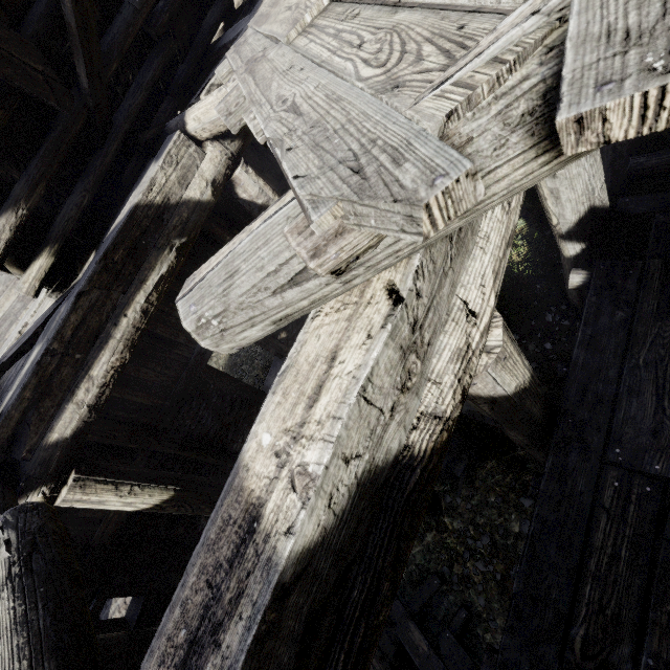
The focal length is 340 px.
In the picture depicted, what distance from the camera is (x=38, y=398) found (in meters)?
3.66

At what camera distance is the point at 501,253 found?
1679 mm

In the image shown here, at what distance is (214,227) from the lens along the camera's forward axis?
739cm

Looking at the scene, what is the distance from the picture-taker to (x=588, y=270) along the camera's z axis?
145 inches

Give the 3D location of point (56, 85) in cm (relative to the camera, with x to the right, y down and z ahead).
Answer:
(-259, -232, 312)

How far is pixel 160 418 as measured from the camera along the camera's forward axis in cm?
736

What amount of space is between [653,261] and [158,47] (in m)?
6.77

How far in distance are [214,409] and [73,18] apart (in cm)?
716

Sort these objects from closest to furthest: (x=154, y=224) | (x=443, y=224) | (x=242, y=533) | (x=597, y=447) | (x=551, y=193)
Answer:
(x=443, y=224), (x=242, y=533), (x=597, y=447), (x=551, y=193), (x=154, y=224)

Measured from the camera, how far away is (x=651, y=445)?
2.82m

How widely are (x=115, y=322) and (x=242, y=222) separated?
4.73 metres

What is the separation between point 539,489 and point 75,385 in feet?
16.5

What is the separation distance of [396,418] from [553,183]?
3285 mm

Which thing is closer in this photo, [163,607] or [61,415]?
[61,415]

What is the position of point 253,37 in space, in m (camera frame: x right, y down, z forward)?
(-0.75, -2.76, 3.11)

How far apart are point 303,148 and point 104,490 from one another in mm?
4930

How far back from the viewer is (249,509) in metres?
1.16

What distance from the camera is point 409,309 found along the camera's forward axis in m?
1.24

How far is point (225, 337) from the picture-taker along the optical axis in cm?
148

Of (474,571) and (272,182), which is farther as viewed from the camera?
(272,182)

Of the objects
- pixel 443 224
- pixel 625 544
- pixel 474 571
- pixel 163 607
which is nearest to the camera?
pixel 443 224

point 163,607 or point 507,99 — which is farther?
point 163,607

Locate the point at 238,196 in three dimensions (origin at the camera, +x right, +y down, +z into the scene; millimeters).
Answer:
(-1513, -2167, 5234)
